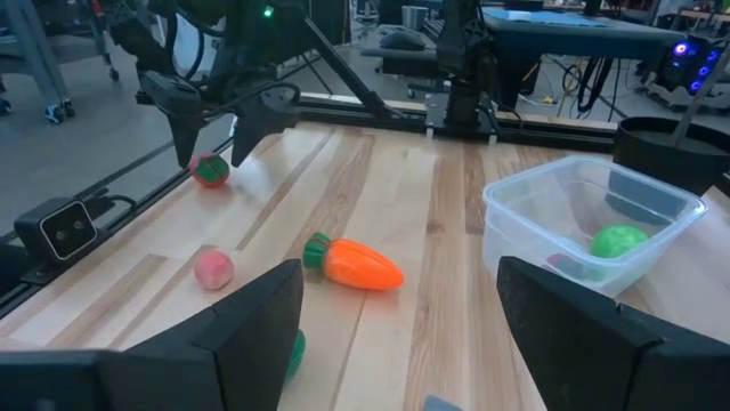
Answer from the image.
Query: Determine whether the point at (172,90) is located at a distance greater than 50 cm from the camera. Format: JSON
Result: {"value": false}
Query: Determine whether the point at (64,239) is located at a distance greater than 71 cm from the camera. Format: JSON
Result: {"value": false}
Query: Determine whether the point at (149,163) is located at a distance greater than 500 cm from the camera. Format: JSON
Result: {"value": false}
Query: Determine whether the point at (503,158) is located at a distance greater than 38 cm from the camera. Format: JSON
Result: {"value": true}
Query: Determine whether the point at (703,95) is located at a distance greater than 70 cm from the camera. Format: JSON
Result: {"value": false}
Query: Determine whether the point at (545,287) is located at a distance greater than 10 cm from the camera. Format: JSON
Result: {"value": false}
